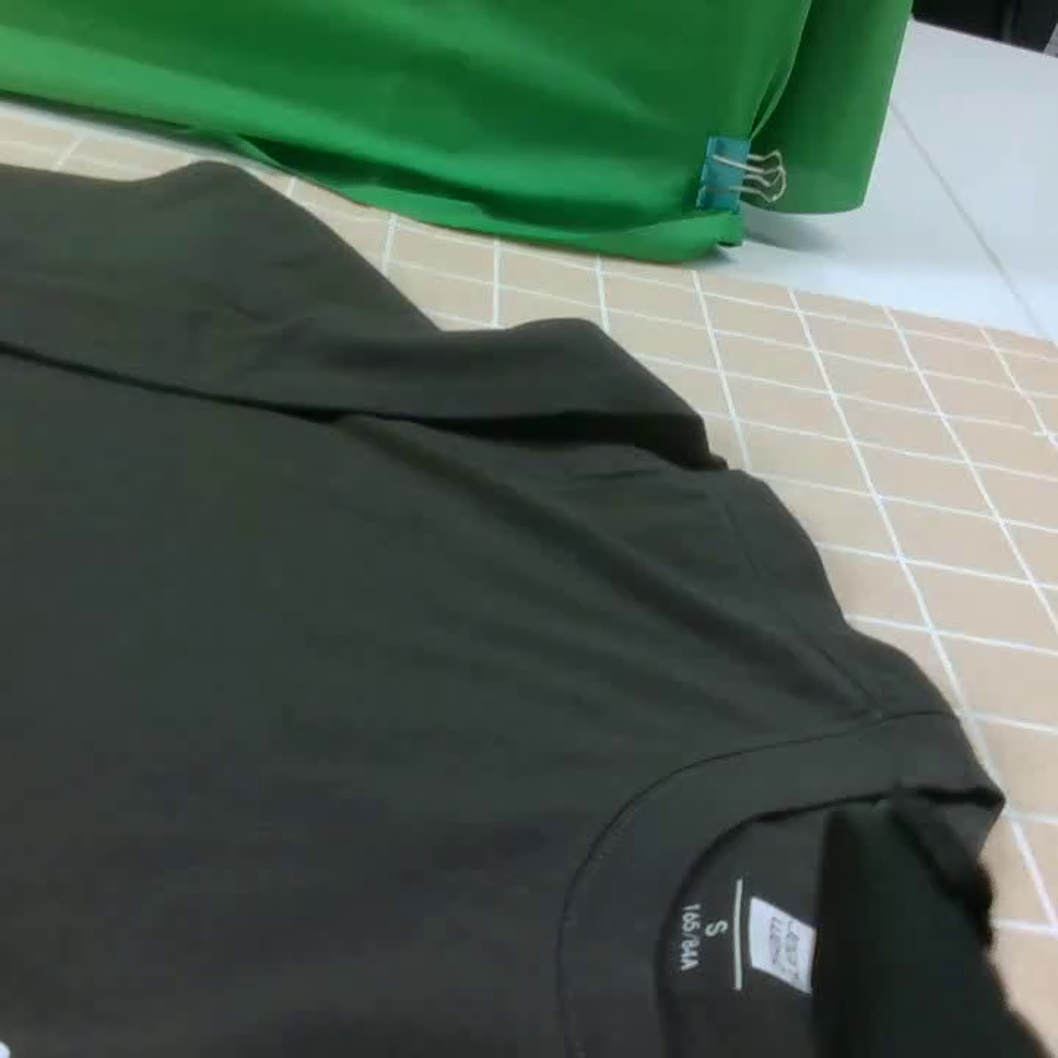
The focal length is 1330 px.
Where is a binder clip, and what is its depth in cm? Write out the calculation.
Pixel: (745, 174)
Edges: (737, 212), (748, 142)
Apparent span = sqrt((748 - 737)^2 + (212 - 142)^2) = 71 px
True span ≈ 3.4 cm
Distance from the camera = focal length * true span / apparent span = 1330 * 3.4 / 71 = 63.7 cm
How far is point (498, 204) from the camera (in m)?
0.65
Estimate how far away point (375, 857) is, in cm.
30.1
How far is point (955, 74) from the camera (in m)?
1.18
